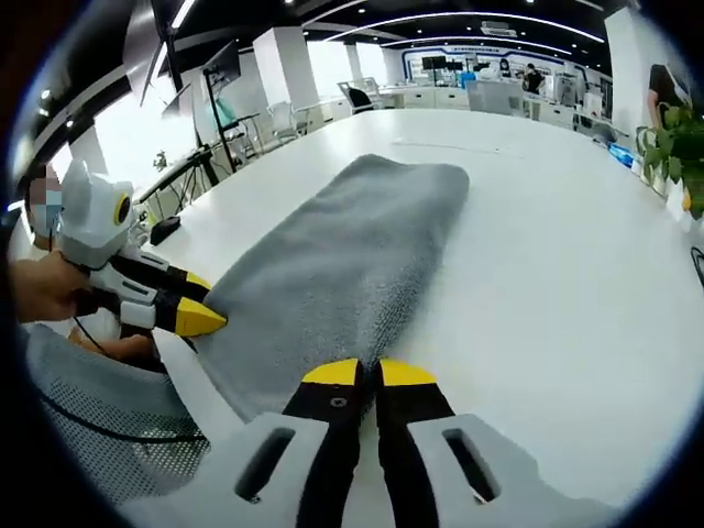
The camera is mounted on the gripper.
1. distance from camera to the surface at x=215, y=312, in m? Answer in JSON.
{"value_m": 0.176}
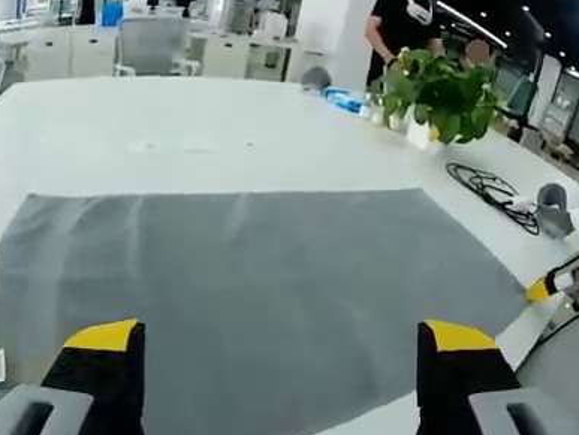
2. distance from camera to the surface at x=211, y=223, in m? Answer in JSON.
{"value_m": 0.410}
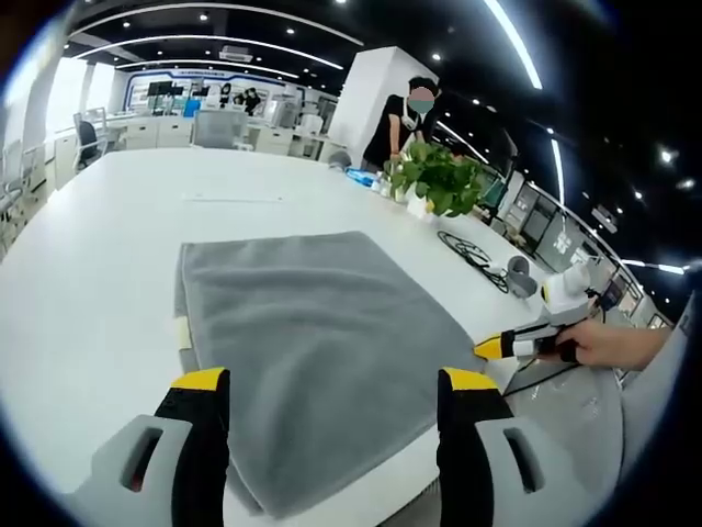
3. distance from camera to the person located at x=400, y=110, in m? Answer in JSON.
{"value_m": 1.506}
